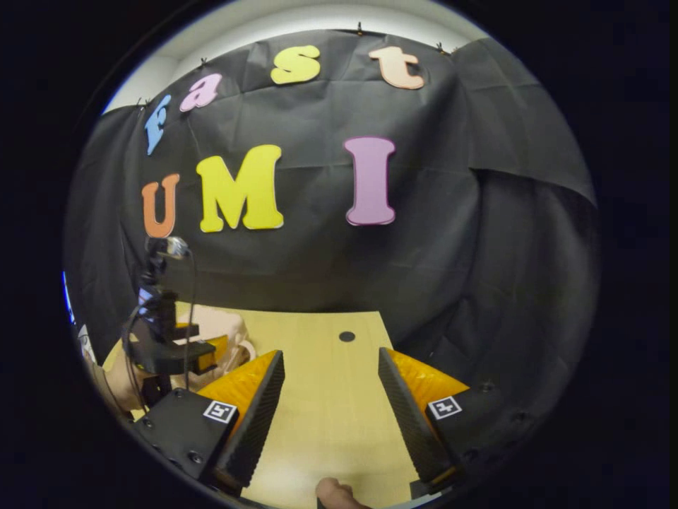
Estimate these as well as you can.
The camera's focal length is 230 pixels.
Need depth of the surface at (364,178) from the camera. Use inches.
~29.0in
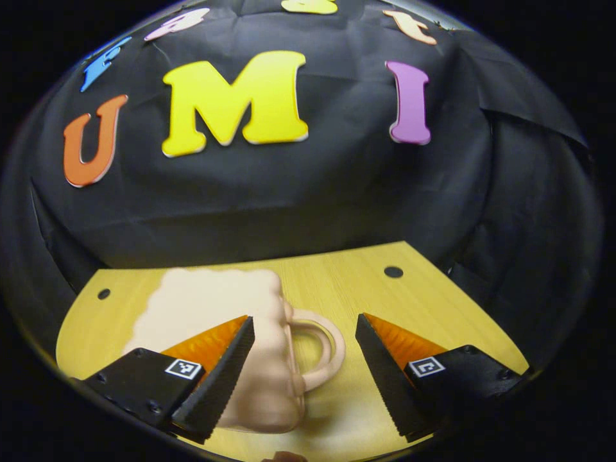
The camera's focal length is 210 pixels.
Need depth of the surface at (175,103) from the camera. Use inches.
~11.4in
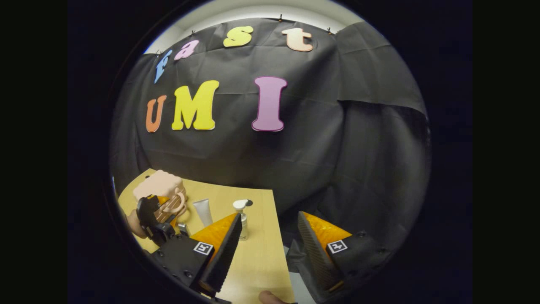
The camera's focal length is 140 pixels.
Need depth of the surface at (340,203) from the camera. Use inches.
~30.8in
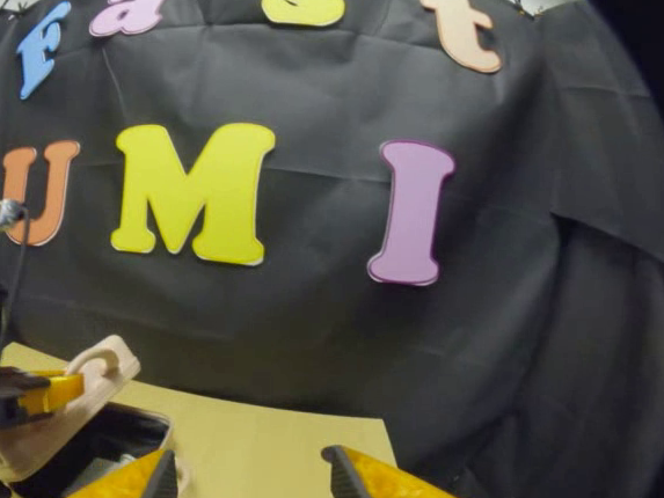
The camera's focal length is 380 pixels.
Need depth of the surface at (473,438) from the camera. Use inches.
~35.3in
